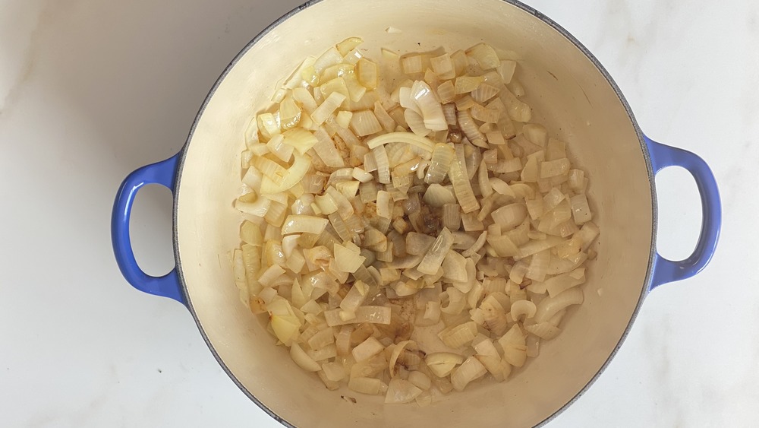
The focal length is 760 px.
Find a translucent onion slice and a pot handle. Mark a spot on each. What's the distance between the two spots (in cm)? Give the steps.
Translucent onion slice: pixel (401, 139), depth ≈ 48.0 cm
Pot handle: pixel (707, 213), depth ≈ 41.9 cm
Offset across the image ≈ 17.2 cm
Depth offset = 48.0 − 41.9 = 6.1 cm
Straight-line distance = √(offset across the image² + depth offset²) = √(17.2² + 6.1²) = 18.2 cm
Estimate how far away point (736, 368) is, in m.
0.503
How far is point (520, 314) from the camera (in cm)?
48.1
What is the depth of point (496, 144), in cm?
48.6
